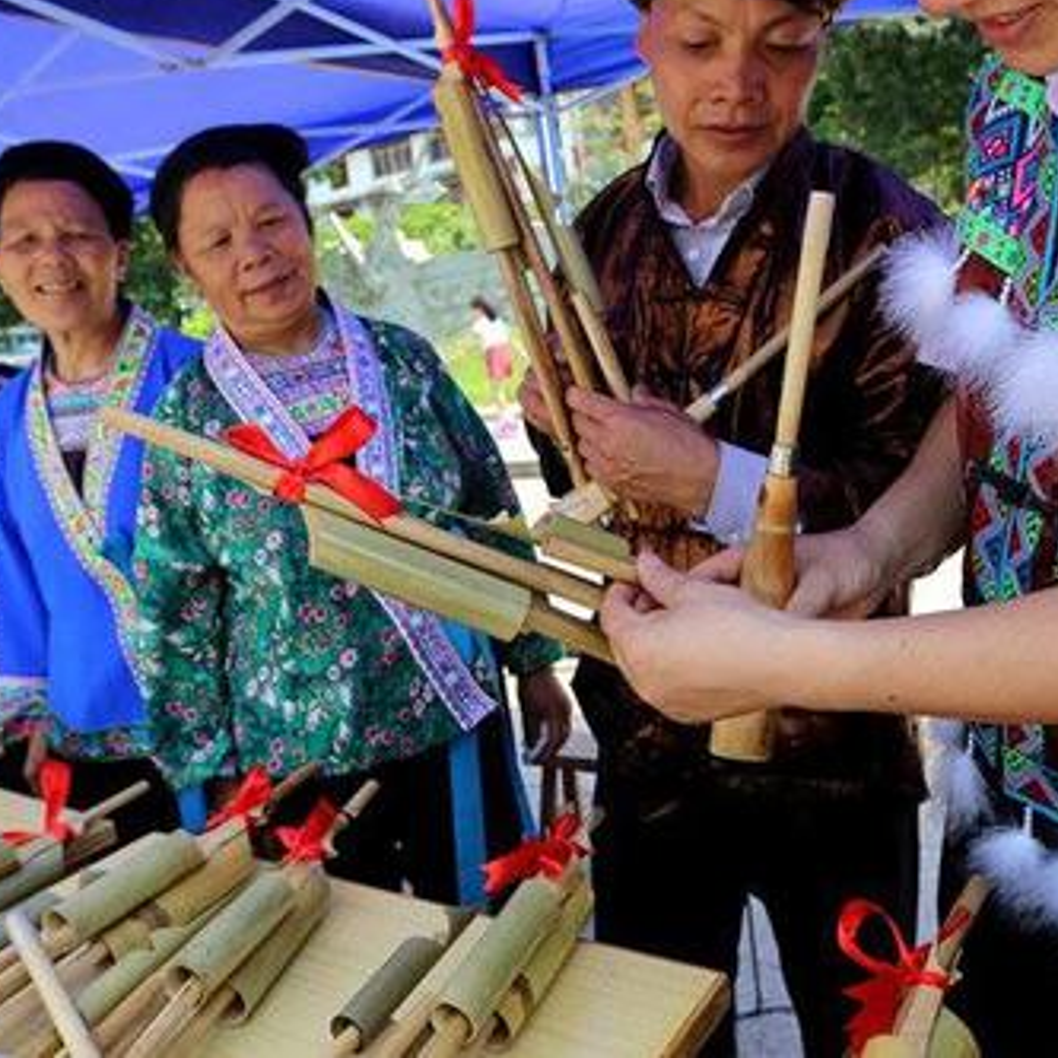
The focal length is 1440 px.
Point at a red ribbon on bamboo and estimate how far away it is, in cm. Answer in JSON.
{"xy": [322, 462], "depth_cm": 111.2}
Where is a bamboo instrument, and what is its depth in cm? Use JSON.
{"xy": [783, 478], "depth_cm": 107.6}
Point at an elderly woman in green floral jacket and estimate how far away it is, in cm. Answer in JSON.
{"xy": [255, 573], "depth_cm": 178.7}
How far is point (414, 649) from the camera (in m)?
1.831
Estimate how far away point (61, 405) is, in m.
2.064
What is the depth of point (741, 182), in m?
1.581
